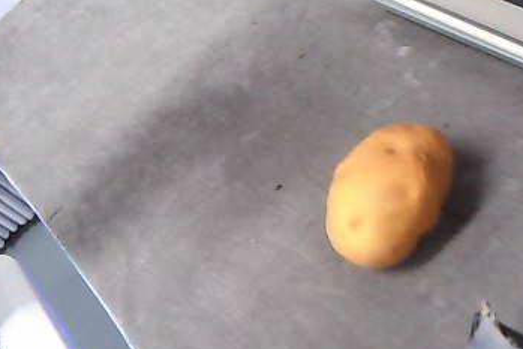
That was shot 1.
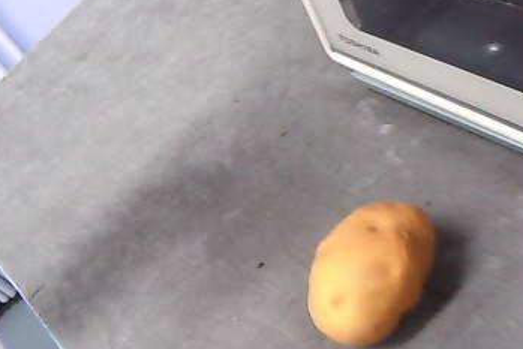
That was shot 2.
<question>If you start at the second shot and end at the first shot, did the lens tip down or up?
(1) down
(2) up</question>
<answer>1</answer>
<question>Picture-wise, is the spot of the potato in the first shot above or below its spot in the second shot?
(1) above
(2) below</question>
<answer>1</answer>
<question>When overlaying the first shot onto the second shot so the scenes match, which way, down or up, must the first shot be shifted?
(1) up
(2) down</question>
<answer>2</answer>
